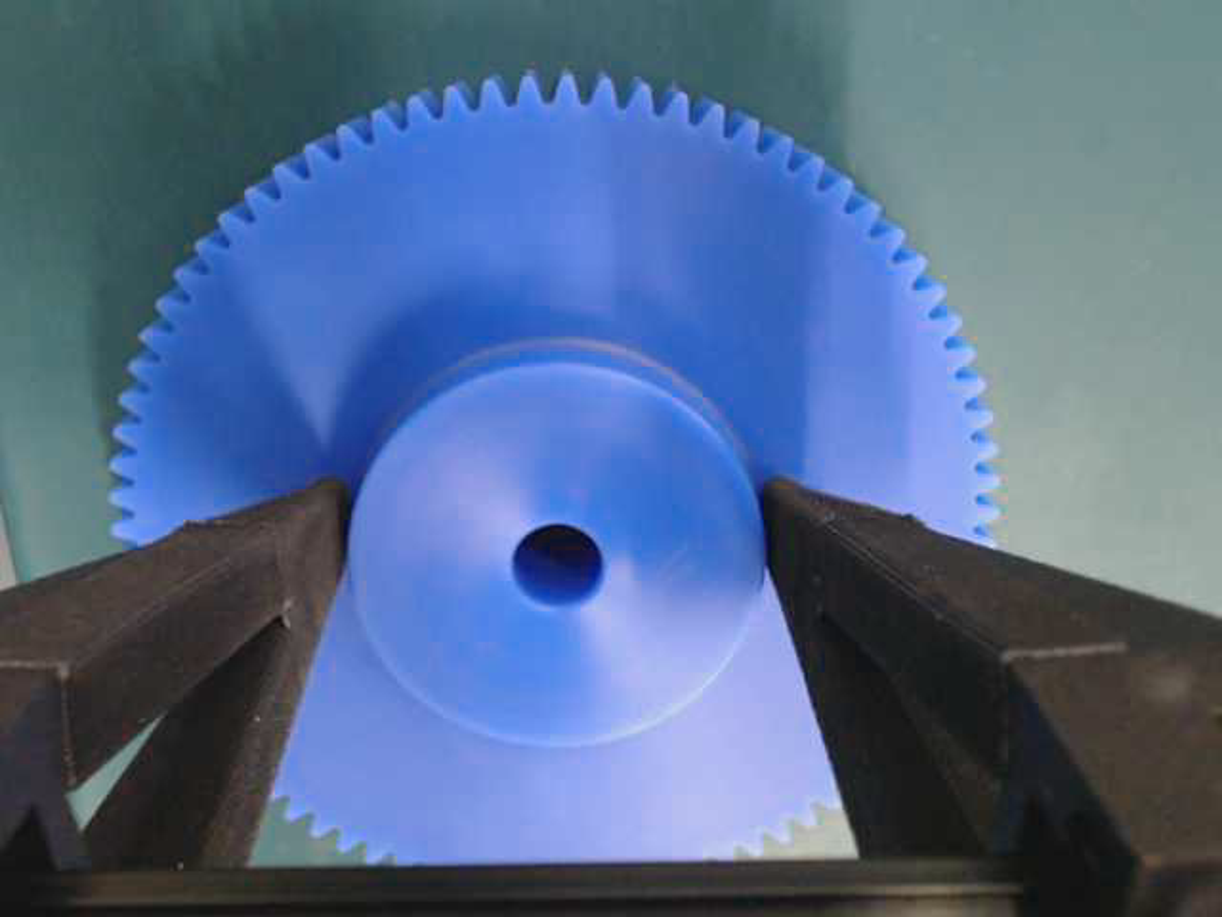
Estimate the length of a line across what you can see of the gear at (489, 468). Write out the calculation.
Real size ≈ 12.3 cm
Opposite edges: (113, 468), (988, 468)
Size in pixels = 988 - 113 = 875 px
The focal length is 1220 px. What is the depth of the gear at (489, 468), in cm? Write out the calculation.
Depth = focal length × real size / size in pixels = 1220 × 12.3 / 875 = 17.1 cm
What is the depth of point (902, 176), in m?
0.171
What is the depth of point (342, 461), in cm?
16.7
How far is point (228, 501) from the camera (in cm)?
16.8
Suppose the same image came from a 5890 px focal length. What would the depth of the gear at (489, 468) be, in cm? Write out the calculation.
Depth = focal length × real size / size in pixels = 5890 × 12.3 / 875 = 82.8 cm
